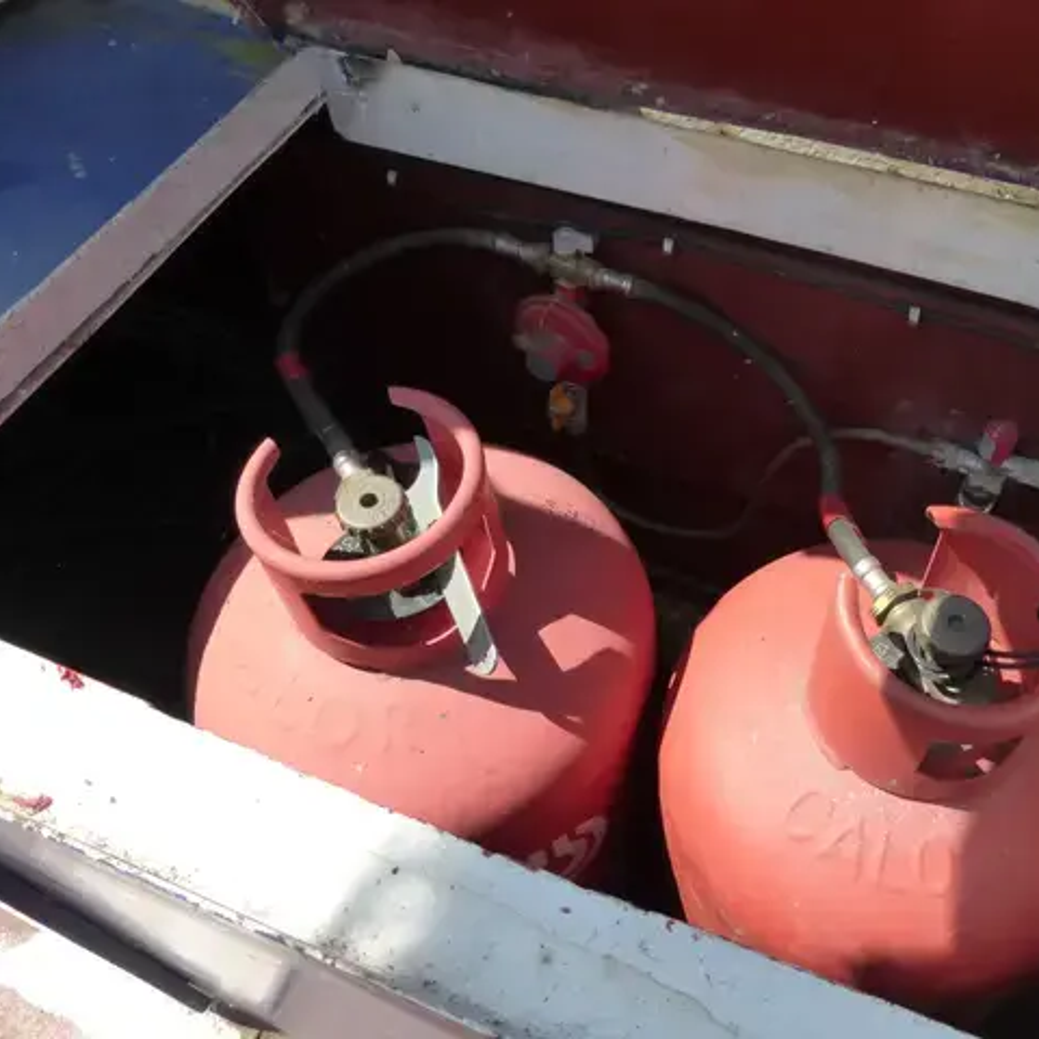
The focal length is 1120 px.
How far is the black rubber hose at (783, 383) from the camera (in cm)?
106.1
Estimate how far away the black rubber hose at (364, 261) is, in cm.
107.9
